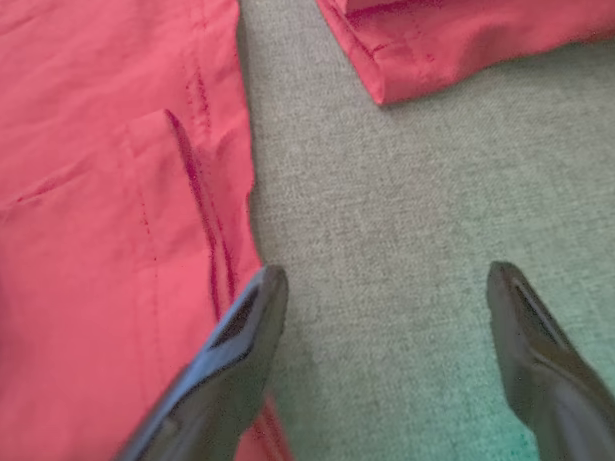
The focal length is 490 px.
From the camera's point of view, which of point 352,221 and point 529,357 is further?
point 352,221

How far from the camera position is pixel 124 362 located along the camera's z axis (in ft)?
0.338

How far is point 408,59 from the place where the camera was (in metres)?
0.138

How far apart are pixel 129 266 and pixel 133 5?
0.364ft

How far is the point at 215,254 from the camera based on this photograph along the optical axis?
0.379 ft

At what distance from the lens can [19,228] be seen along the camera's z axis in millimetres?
131

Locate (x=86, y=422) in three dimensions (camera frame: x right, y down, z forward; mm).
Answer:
(-42, 36, 98)

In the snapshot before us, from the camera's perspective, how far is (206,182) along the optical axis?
0.437 feet

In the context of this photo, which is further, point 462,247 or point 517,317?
point 462,247

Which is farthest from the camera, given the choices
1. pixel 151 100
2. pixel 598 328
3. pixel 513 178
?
pixel 151 100

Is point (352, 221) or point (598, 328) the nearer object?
point (598, 328)

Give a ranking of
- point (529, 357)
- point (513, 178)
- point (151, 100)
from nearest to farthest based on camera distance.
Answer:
1. point (529, 357)
2. point (513, 178)
3. point (151, 100)

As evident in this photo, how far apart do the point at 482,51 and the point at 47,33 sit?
0.146m

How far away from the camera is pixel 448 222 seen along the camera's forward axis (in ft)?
0.400

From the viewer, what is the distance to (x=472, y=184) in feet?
0.414

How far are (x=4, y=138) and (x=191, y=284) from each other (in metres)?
0.090

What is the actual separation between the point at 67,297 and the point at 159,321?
2.6cm

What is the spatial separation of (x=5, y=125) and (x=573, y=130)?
0.549 feet

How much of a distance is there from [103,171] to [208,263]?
4.2 cm

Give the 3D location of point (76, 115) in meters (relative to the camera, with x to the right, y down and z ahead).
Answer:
(-0.068, -0.034, 0.157)

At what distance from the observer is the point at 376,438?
4.02 inches

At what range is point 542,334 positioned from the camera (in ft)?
0.253

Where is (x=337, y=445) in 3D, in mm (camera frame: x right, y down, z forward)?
(6, 45, 103)
